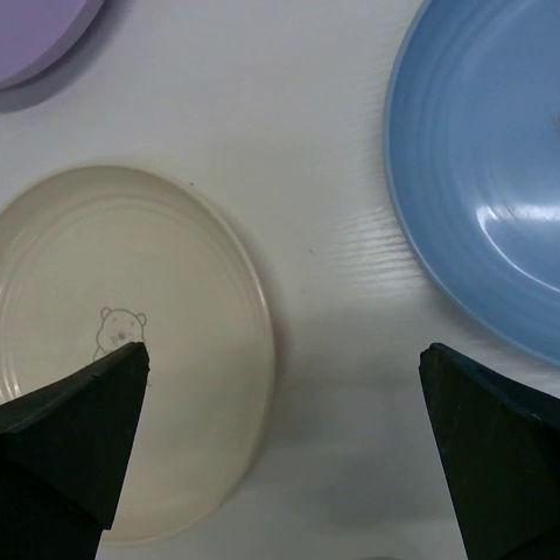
Between the light blue plate seen at (x=516, y=198) and the cream plate seen at (x=61, y=268), my fingertips are closest to the light blue plate.
